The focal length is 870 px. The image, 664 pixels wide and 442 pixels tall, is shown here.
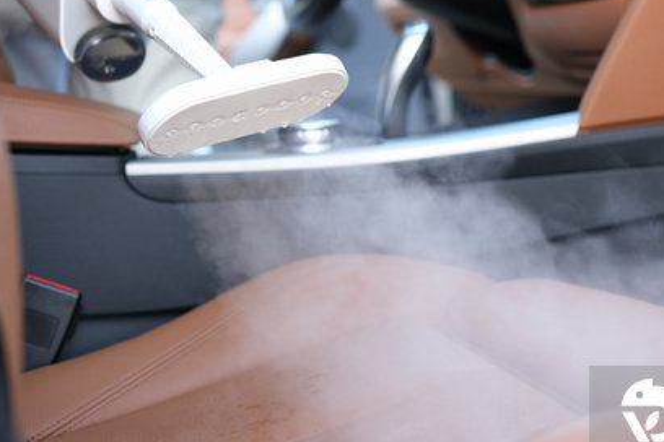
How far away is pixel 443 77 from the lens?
6.06 feet

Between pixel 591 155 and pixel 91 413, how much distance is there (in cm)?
63

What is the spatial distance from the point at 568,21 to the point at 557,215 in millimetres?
347

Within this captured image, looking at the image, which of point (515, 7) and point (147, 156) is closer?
point (147, 156)

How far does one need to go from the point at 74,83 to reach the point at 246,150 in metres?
0.33

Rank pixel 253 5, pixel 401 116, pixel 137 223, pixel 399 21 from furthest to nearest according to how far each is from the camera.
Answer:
pixel 253 5 → pixel 399 21 → pixel 401 116 → pixel 137 223

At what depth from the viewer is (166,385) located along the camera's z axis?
0.77 meters

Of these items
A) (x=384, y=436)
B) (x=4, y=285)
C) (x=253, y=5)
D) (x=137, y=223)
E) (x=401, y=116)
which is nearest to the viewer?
(x=4, y=285)

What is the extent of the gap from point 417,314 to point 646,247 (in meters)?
0.38

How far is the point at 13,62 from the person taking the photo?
127 cm

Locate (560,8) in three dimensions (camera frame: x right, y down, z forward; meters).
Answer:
(0.33, -0.31, 1.24)

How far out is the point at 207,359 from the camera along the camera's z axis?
79 cm

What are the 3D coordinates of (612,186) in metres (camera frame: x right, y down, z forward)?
(0.34, -0.04, 1.04)

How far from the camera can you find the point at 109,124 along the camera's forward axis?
0.93m

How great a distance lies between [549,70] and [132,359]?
933 mm

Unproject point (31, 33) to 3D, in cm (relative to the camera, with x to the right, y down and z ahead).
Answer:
(-43, -27, 123)

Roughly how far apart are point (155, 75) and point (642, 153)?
69 centimetres

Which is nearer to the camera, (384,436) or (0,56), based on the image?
(384,436)

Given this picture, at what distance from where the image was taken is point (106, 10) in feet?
2.52

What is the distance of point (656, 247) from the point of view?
107 cm

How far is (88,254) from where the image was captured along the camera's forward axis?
94 centimetres

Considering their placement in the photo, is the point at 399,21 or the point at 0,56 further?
the point at 399,21

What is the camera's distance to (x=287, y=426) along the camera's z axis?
69 cm
